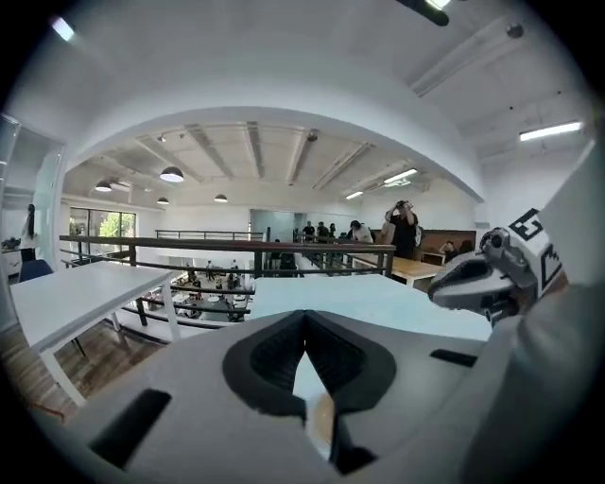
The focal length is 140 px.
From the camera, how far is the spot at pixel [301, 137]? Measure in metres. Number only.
3.3
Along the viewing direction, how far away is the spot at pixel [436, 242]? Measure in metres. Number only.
3.5
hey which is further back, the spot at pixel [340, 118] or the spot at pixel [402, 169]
spot at pixel [402, 169]
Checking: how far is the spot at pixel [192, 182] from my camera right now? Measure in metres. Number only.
5.4
